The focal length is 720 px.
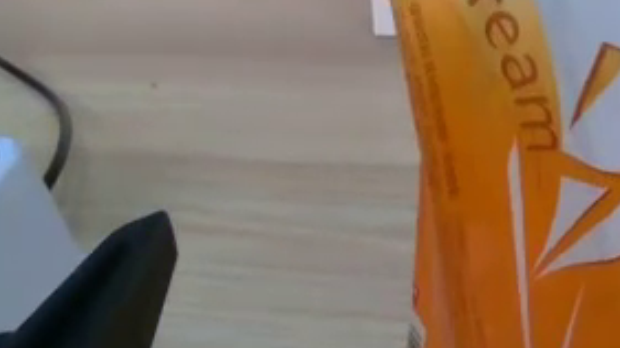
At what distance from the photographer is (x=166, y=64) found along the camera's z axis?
0.387 meters

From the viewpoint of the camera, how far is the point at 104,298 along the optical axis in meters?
0.100

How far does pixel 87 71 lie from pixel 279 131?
12.9cm

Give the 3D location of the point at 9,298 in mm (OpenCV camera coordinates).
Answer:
(-79, 34, 200)

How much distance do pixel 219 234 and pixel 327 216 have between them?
0.040 metres

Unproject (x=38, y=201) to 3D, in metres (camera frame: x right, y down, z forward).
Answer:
(-0.075, 0.009, 0.213)

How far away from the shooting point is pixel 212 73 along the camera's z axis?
371 millimetres

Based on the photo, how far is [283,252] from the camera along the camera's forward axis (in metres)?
0.256

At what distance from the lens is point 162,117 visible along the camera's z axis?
0.344 meters

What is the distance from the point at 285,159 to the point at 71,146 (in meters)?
0.101

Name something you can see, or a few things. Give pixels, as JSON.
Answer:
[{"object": "bottle", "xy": [590, 243]}]

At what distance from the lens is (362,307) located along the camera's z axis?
0.748 ft

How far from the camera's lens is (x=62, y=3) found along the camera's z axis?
474 millimetres

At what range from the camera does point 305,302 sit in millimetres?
234
